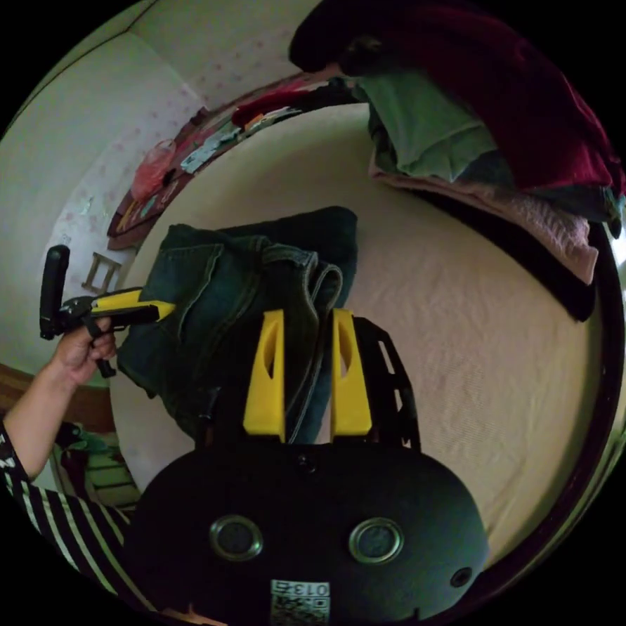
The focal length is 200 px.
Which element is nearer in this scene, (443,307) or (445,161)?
(445,161)

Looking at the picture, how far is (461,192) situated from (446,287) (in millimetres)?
111

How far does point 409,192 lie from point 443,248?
0.308 feet

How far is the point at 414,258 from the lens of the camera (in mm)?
197

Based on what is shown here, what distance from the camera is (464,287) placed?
0.557ft

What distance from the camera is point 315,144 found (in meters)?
0.314

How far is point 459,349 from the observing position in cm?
15.9

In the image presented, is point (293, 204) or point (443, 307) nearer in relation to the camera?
point (443, 307)

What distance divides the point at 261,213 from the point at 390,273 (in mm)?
229

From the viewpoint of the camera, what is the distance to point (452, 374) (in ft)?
0.511

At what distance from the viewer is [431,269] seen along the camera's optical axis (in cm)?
18.7

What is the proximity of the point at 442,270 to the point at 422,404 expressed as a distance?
138 millimetres

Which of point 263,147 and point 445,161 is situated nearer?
point 445,161

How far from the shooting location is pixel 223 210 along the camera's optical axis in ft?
1.120

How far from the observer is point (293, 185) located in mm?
293

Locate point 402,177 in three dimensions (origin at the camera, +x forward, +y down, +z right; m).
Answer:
(0.187, -0.158, 0.106)

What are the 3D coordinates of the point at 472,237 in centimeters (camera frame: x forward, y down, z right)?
(17.5, -8.7, 18.5)

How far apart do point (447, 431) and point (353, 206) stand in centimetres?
28.2

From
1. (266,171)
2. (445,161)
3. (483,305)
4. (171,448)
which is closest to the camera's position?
(445,161)

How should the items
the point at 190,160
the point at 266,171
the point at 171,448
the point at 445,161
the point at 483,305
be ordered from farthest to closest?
the point at 190,160 → the point at 266,171 → the point at 171,448 → the point at 483,305 → the point at 445,161

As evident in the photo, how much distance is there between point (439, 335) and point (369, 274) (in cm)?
9.8

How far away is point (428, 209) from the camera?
203 millimetres

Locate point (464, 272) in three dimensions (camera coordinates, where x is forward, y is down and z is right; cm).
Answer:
(17.3, -4.3, 16.2)
